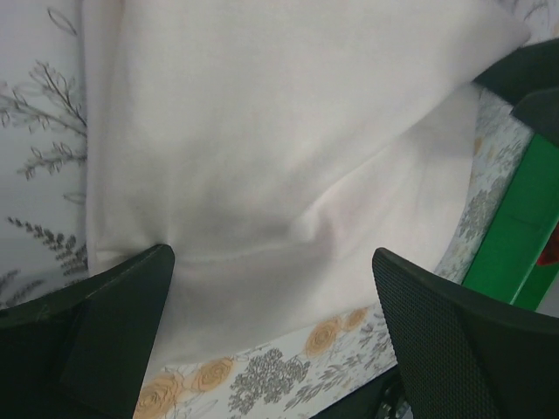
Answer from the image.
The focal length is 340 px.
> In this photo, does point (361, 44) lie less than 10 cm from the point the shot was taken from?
Nope.
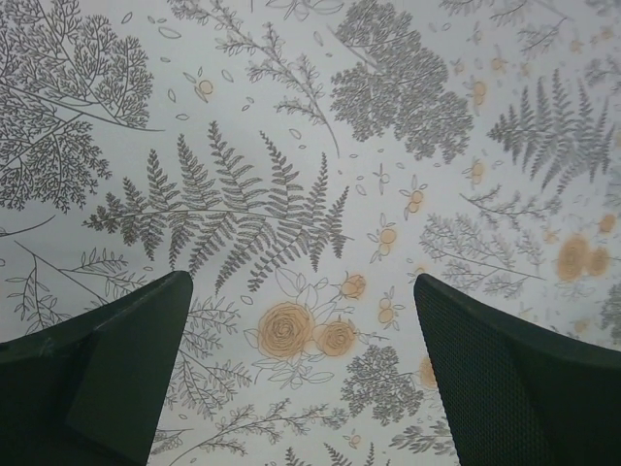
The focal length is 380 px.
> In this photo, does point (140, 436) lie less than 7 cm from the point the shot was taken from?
Nope.
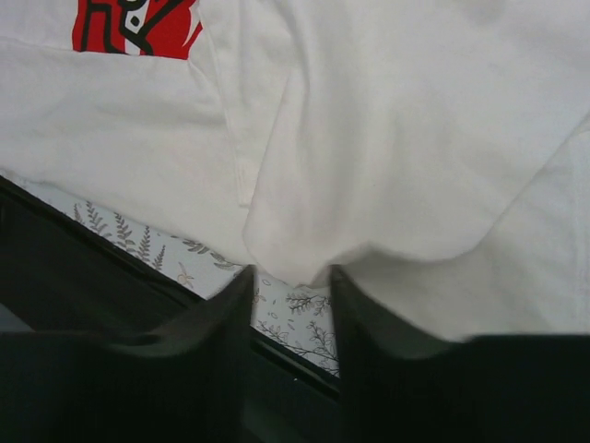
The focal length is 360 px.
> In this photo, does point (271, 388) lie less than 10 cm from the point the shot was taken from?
Nope.
